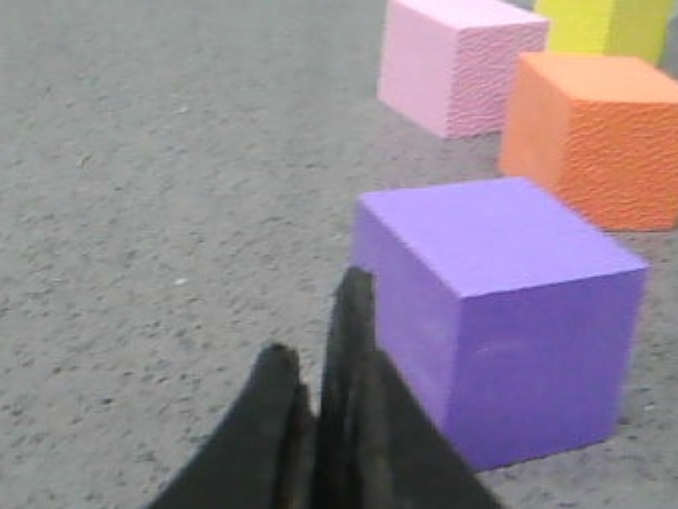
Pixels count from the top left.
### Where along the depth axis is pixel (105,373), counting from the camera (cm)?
I'd estimate 29.8 centimeters.

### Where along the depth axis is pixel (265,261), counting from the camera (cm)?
I'd estimate 36.9 centimeters.

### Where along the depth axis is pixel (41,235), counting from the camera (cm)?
I'd estimate 36.8 centimeters.

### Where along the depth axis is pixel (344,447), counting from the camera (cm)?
I'd estimate 10.5 centimeters.

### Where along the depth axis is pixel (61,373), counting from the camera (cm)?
I'd estimate 29.5 centimeters.

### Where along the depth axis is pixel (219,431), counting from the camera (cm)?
I'd estimate 10.0 centimeters.

